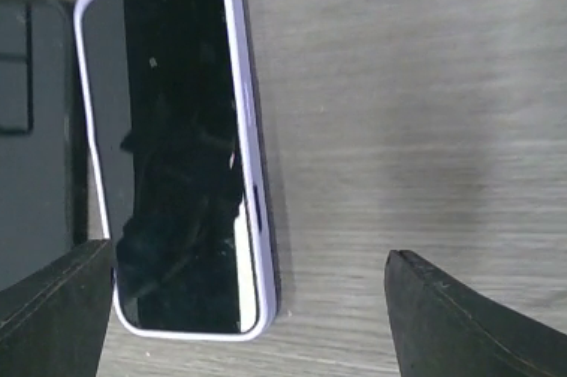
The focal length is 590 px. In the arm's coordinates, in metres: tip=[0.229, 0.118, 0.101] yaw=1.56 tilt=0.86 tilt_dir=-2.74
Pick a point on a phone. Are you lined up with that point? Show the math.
Phone: at (160, 32)
Spot straight below the gripper: (341, 215)
Offset right in the image ≈ -0.071 m
Offset up in the image ≈ 0.071 m
Image right, in the arm's axes = (cos(yaw), sin(yaw)) = (cos(1.56), sin(1.56)) = (0.011, 1.000)
Image up, in the arm's axes = (-sin(yaw), cos(yaw)) = (-1.000, 0.011)
Move = offset right * image right + offset up * image up = -0.071 * (0.011, 1.000) + 0.071 * (-1.000, 0.011) = (-0.072, -0.070) m
New position = tip + move = (0.229, 0.118) + (-0.072, -0.070) = (0.157, 0.048) m
Length of the move = sqrt((-0.072)^2 + (-0.070)^2) = 0.100 m
Lined up (within 0.02 m)? 0.100 >= 0.02, so no
